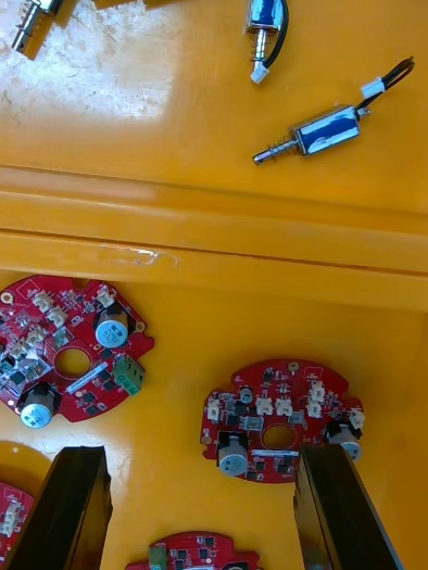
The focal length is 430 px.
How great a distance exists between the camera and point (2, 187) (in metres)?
0.161

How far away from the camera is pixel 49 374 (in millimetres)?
235

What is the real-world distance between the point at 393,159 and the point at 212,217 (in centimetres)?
12.1

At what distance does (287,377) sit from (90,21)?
20.7cm

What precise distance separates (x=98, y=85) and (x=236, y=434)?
20.3 centimetres

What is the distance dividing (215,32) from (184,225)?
109 millimetres

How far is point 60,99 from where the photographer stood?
205 mm

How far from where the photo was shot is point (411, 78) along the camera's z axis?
212 mm

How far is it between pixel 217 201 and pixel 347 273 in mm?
66

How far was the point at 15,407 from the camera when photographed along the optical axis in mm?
240

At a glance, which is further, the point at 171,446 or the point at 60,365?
the point at 171,446

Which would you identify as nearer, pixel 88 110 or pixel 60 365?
pixel 88 110

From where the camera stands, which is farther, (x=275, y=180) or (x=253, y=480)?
(x=253, y=480)

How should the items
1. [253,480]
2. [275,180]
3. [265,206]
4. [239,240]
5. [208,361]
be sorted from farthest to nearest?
[253,480] → [208,361] → [275,180] → [265,206] → [239,240]

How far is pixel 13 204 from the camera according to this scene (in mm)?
155

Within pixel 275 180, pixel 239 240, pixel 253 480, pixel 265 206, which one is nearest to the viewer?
pixel 239 240

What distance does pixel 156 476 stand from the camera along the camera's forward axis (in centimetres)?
26.7

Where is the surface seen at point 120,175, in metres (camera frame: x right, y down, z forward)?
(-0.049, -0.057, 0.217)

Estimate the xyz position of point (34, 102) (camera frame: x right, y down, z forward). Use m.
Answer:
(-0.090, -0.091, 0.204)

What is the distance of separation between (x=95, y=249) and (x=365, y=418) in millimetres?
195

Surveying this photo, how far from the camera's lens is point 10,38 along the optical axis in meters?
0.195

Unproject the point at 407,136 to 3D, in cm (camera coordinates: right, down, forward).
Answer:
(10.2, -7.8, 22.0)

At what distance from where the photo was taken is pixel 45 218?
15.7 centimetres
